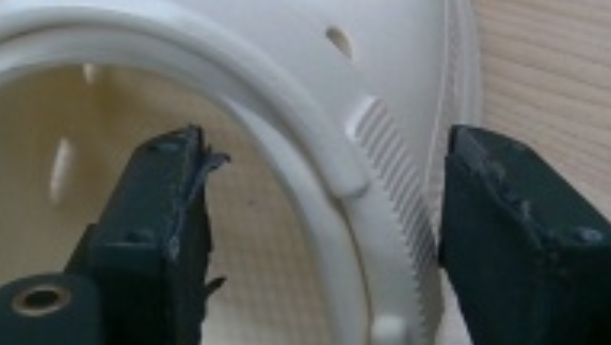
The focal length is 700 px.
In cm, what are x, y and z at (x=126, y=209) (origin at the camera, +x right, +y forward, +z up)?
(-2.1, 7.9, -0.4)

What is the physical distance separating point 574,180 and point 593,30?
48 mm

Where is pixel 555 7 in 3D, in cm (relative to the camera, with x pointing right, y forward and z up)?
(7.3, 20.6, 4.8)

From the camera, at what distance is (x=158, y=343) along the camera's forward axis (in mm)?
73

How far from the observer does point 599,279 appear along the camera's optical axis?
7.3cm

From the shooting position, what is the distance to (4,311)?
67mm

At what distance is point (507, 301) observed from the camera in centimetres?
8.1

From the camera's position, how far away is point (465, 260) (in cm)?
9.3

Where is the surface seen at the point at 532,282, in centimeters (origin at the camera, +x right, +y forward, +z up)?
(2.4, 7.5, -1.2)

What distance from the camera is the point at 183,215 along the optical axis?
0.262 ft

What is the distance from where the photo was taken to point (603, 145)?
18.8 cm

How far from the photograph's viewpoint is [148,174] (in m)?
0.087

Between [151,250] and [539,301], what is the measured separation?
41 millimetres

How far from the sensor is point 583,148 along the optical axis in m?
0.188
